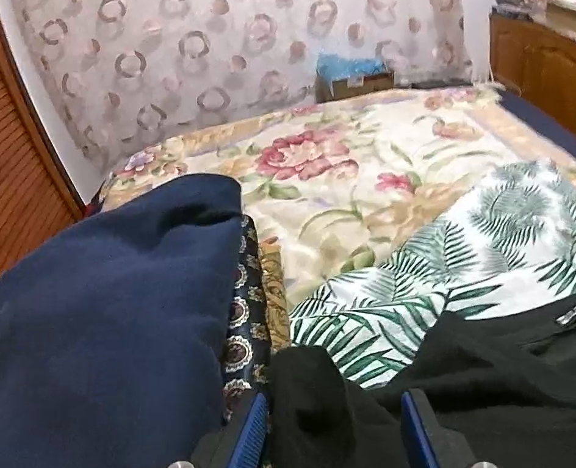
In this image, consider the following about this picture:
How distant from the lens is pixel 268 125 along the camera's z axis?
1.22 meters

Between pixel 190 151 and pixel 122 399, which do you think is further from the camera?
pixel 190 151

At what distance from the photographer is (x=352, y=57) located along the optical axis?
1775 millimetres

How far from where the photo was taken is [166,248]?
0.14 meters

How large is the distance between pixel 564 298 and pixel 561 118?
1765mm

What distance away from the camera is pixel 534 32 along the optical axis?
55.23 inches

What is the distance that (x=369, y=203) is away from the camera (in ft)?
2.49

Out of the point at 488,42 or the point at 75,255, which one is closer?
the point at 75,255

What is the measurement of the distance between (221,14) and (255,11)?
0.16 meters

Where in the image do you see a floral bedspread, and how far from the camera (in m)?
[342,173], 0.878 m

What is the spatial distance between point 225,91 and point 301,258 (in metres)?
1.41

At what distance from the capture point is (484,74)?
1874 millimetres

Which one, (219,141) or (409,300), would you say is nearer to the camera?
(409,300)

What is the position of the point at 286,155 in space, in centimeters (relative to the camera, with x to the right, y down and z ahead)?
(-0.7, -21.1, 100.3)

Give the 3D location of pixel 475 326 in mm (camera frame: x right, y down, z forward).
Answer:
(107, 50, 192)

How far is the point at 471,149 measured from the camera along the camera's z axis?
0.89 metres

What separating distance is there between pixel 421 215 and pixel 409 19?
1.51m

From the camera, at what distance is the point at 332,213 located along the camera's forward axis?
758 mm
